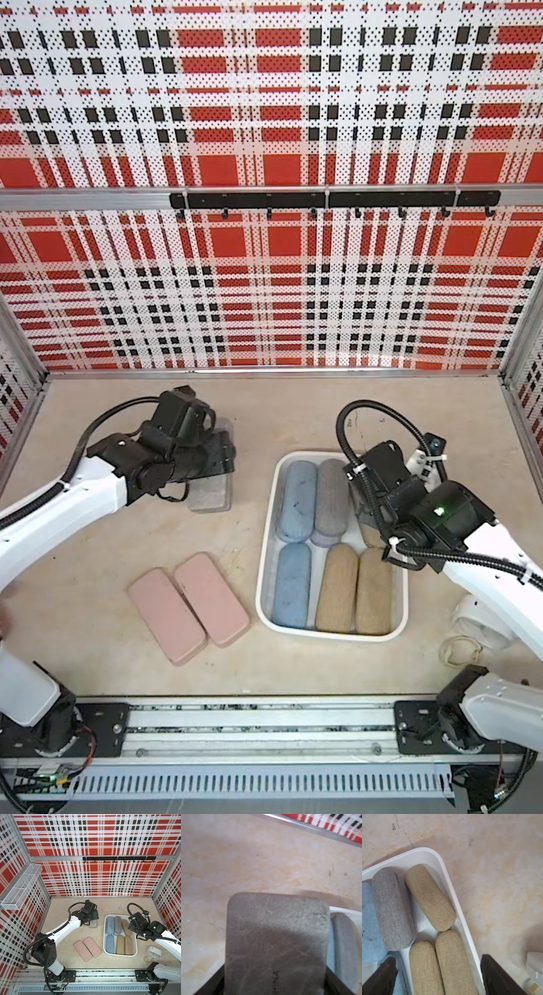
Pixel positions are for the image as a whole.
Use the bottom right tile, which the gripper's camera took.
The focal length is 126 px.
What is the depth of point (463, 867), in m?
0.33
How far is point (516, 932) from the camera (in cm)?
28.5
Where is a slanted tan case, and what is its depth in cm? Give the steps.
Pixel: (429, 899)
Edges: (411, 867), (450, 927)
Size in the image = sqrt((450 - 411)^2 + (927 - 867)^2) = 72 px
True size: about 16.4 cm
Depth = focal length * true size / size in the image = 126 * 16.4 / 72 = 28.7 cm
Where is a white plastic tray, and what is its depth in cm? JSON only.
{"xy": [393, 860], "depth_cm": 28.1}
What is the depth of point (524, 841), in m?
0.32
